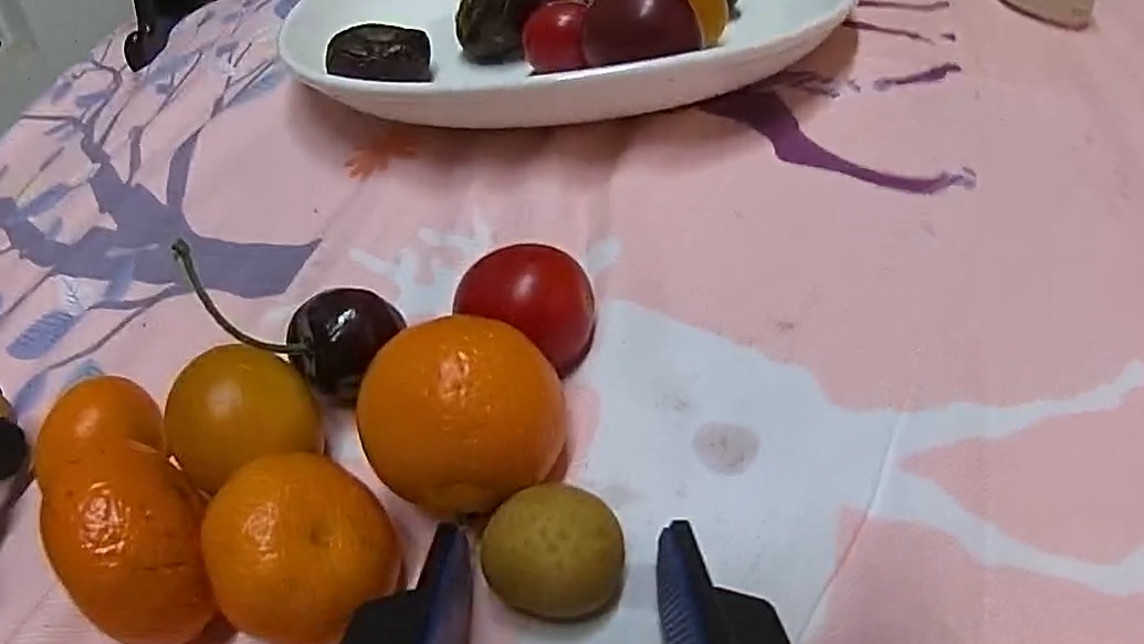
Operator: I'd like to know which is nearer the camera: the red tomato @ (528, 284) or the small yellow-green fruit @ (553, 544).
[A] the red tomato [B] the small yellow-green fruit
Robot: B
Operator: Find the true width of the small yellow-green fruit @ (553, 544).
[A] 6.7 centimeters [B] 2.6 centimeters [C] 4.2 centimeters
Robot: B
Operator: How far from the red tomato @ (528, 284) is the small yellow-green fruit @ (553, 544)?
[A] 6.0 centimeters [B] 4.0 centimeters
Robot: A
